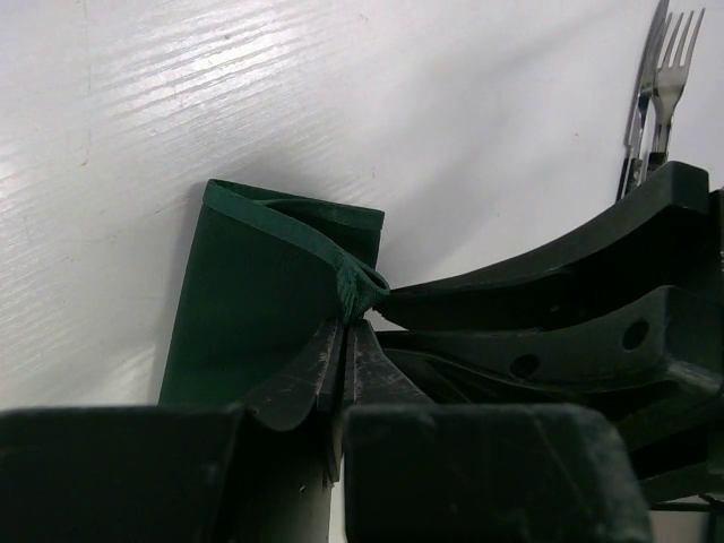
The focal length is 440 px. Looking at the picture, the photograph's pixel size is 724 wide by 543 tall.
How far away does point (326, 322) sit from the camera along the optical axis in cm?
13.5

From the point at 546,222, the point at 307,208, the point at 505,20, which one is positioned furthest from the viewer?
the point at 546,222

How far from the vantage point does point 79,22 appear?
139 millimetres

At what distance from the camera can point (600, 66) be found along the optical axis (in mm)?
293

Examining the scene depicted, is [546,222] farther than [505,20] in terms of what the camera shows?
Yes

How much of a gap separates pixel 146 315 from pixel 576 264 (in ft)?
0.51

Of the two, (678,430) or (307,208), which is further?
(307,208)

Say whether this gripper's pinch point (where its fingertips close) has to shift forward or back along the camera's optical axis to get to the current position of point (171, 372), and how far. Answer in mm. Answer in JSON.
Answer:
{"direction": "forward", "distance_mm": 20}

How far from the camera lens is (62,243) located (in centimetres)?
14.9

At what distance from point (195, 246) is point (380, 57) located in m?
0.12

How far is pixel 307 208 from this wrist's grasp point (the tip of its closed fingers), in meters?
0.06

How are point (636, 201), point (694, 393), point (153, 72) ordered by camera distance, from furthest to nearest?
point (153, 72) > point (636, 201) > point (694, 393)

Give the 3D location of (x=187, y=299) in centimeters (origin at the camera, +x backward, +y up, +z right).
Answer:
(-16.5, -0.8, -6.7)

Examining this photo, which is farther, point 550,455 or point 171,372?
point 171,372

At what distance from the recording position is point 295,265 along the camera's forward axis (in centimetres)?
15.8

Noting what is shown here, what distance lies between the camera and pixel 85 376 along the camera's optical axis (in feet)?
0.53

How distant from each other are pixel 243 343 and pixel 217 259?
0.107 feet

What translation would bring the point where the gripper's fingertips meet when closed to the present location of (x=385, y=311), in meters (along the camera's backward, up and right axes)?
(-0.048, 0.001, 0.015)

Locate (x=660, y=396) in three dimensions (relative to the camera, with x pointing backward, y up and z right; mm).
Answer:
(-93, -25, 63)

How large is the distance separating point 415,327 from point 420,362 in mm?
43

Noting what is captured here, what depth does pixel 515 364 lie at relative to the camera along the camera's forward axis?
0.420ft

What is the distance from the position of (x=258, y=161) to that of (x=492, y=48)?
0.15 meters

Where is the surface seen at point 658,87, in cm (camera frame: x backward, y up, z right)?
(-32.6, 14.2, 21.9)

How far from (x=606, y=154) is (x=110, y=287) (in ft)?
1.07

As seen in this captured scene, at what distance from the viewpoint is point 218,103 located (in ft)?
0.55

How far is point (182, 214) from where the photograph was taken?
169 millimetres

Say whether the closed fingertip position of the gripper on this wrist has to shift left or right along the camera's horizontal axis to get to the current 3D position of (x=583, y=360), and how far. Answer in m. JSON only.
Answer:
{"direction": "right", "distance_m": 0.060}
